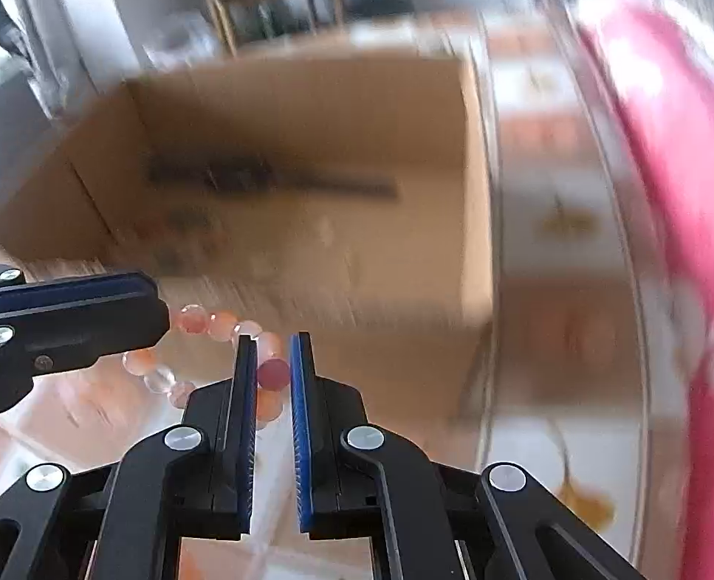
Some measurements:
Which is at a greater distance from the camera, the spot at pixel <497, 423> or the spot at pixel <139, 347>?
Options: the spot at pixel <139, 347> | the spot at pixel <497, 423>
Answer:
the spot at pixel <497, 423>
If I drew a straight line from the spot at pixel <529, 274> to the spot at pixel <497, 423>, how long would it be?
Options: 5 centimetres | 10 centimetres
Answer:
10 centimetres
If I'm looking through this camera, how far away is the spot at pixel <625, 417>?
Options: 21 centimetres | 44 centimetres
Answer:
21 centimetres
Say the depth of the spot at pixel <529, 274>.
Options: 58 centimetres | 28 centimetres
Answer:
28 centimetres
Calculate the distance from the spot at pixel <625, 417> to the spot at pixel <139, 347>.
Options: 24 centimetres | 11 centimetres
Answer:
24 centimetres
